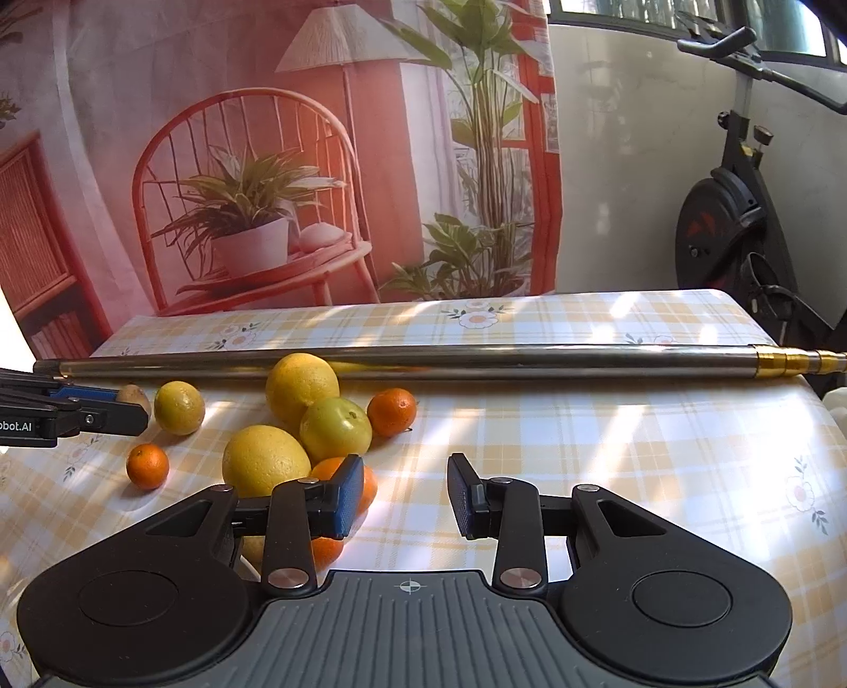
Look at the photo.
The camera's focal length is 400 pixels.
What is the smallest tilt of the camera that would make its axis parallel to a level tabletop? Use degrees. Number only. 33
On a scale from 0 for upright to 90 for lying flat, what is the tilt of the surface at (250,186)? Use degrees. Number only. 0
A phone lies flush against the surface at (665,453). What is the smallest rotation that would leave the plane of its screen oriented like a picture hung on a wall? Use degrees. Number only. 90
